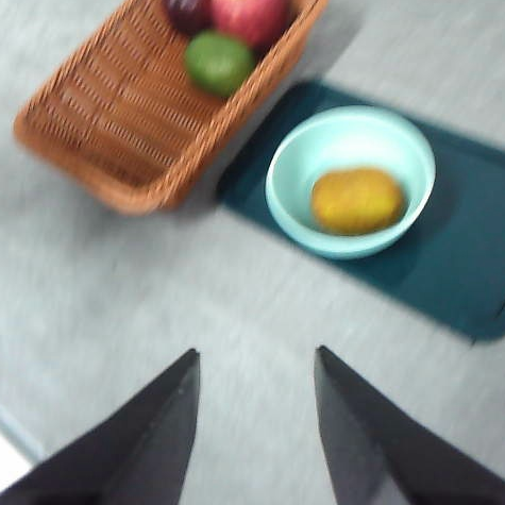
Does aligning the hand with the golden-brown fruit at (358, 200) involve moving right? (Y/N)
Y.
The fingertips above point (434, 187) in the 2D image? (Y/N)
N.
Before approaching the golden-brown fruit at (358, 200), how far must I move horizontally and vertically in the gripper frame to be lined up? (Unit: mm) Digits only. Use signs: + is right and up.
(77, -23)
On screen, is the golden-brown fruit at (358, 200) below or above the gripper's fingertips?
Above.
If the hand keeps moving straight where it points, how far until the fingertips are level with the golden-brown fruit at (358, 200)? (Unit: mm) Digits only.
241
